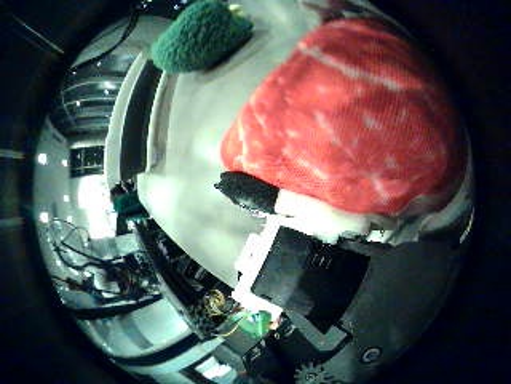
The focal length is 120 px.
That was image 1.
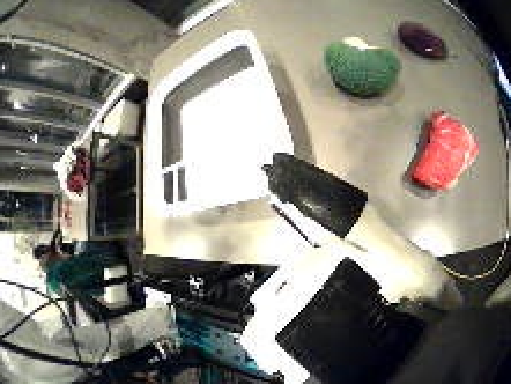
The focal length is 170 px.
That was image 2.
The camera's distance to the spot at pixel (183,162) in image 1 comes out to 16.8 centimetres.
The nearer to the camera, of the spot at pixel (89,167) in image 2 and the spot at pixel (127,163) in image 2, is the spot at pixel (89,167) in image 2.
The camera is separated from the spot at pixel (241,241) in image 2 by 38.2 centimetres.
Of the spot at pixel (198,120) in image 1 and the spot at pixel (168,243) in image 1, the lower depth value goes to the spot at pixel (198,120) in image 1.
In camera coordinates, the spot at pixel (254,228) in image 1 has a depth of 10.8 centimetres.
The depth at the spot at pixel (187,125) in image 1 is 15.5 centimetres.
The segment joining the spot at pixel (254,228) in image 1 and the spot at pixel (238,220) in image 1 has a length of 1.9 centimetres.
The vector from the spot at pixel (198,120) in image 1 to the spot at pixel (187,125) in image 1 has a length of 3.2 centimetres.
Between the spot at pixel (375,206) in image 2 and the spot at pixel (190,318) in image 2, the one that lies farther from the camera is the spot at pixel (190,318) in image 2.
